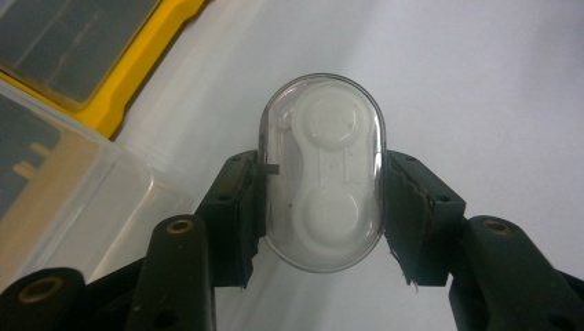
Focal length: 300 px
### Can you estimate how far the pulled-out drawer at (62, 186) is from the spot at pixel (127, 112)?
around 6.4 cm

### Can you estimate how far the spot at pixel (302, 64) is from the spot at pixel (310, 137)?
around 14.3 cm

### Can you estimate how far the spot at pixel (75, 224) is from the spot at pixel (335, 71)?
around 19.8 cm

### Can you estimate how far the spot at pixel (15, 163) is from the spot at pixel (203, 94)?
around 12.0 cm

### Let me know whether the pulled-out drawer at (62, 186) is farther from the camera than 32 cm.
no

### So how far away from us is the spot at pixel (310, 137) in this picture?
around 8.2 cm

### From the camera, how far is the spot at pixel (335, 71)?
around 20.5 cm

